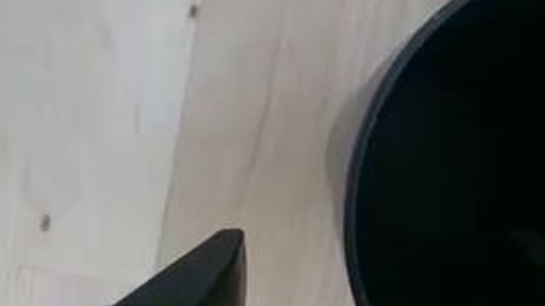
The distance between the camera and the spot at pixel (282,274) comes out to 0.219 m.
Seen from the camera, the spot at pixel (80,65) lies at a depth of 0.215 m.
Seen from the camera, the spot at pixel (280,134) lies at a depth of 0.217 m.
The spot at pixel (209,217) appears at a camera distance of 0.218 m.
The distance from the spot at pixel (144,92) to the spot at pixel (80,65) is 0.022 m.
